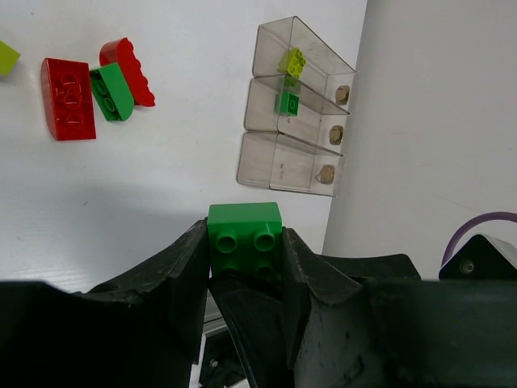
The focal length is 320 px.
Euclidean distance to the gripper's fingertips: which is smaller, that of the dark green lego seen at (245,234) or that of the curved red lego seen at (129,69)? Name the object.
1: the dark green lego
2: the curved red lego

1

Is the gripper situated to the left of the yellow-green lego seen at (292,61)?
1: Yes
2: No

1

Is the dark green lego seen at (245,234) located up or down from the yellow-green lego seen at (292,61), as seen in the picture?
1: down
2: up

1

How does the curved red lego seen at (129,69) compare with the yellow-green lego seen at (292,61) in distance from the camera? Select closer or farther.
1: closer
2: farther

1

